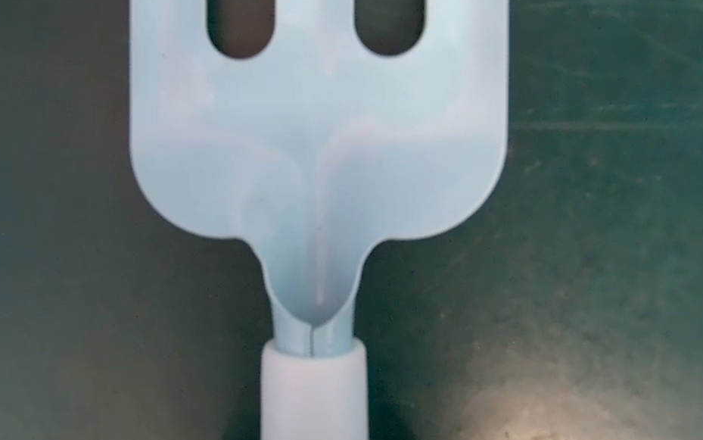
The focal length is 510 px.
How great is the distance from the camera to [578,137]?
94 mm

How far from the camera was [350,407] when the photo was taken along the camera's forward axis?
0.282 ft

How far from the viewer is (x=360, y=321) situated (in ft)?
0.32

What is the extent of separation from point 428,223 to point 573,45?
0.129ft

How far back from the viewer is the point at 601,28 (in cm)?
9.2

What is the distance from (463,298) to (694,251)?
0.04m

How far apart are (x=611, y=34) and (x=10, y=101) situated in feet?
0.37

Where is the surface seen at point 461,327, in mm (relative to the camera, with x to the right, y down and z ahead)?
(20, 18, 97)

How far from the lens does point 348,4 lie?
8.9 cm

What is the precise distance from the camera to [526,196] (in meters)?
0.10

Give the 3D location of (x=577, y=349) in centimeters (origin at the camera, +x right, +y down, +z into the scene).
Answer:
(4.1, 2.2, 9.7)

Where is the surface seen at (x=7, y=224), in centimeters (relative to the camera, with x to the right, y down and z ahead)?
(-6.9, 0.1, 9.7)

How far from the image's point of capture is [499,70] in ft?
0.30

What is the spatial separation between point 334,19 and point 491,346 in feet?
0.21

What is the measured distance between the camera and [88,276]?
9.7cm

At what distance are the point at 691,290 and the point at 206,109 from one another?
0.304 ft

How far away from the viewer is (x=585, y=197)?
9.5 cm

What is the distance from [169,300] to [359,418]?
4.1cm
